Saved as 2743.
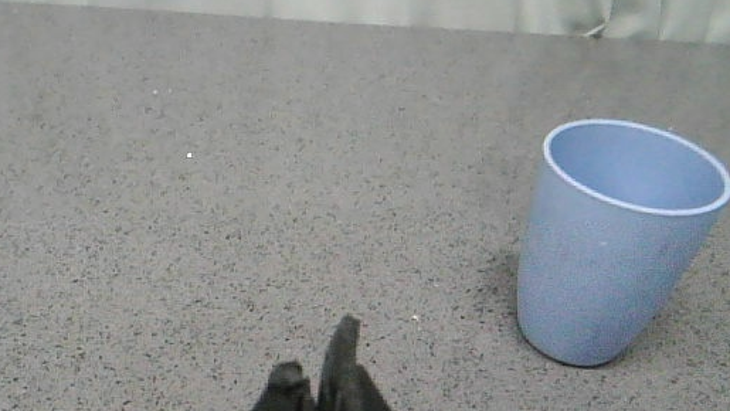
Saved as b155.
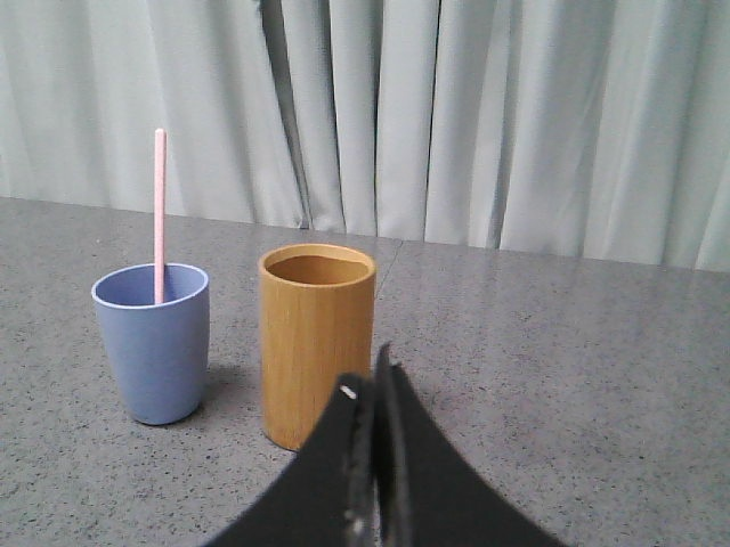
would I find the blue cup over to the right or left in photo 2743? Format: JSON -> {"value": "right"}
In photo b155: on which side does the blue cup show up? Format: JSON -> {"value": "left"}
